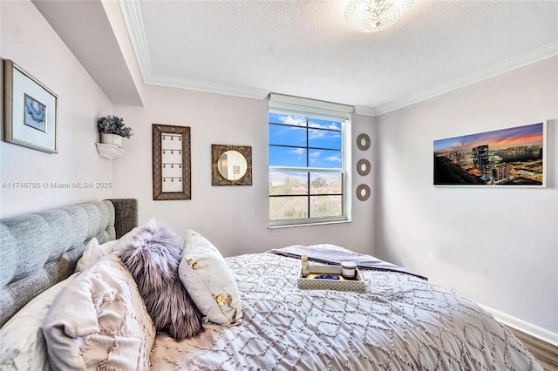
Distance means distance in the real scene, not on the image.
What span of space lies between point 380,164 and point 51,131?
11.8 ft

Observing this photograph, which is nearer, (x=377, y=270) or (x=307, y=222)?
(x=377, y=270)

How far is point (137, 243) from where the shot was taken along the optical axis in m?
1.13

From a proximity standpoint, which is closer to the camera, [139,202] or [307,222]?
[139,202]

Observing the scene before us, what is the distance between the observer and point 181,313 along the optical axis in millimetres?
1069

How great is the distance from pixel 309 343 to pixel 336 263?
0.93m

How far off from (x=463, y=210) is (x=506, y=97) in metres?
1.16

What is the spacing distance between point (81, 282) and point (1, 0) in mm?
1032

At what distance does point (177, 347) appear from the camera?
0.99 meters

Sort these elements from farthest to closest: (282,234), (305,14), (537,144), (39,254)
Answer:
1. (282,234)
2. (537,144)
3. (305,14)
4. (39,254)

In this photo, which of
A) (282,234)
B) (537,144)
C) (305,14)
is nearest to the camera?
(305,14)

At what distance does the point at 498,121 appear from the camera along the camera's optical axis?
2387mm

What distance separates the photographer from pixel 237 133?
9.54ft

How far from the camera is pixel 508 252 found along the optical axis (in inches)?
91.6

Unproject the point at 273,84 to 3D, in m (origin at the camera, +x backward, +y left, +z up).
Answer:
(-2.79, 0.06, 1.13)

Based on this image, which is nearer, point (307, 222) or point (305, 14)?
point (305, 14)

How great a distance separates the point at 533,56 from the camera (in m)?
2.12

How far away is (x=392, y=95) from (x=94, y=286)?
135 inches

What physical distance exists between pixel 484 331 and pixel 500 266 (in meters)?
1.64

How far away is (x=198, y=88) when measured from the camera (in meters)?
2.71

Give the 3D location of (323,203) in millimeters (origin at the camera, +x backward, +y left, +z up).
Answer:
(-3520, -636, -253)

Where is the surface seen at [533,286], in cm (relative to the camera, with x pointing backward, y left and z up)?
(-217, -222, -89)

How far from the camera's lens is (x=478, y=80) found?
2.51m
